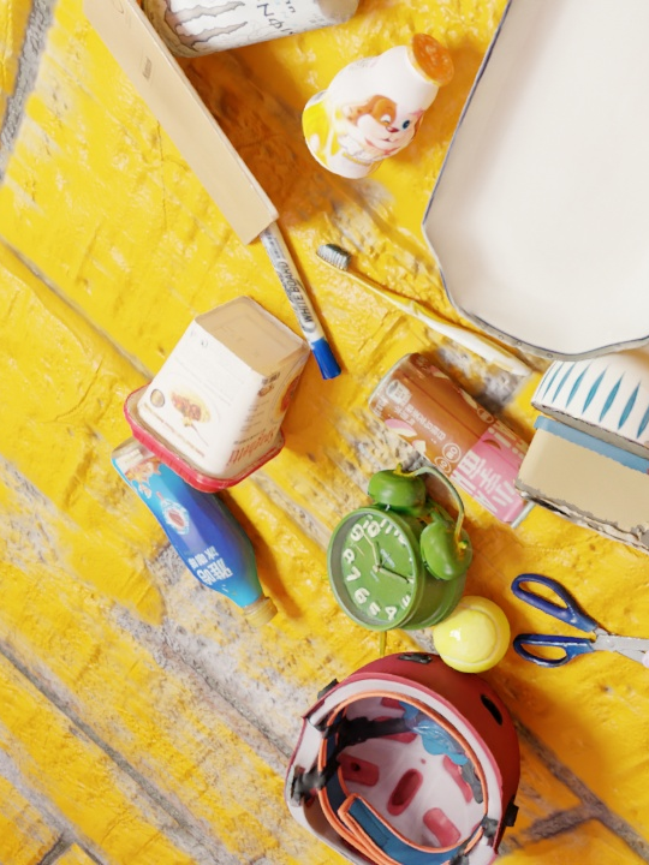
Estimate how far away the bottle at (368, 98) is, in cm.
70.7
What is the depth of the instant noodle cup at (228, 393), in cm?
90.1
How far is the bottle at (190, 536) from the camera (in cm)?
105.1
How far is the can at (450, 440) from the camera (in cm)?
82.8
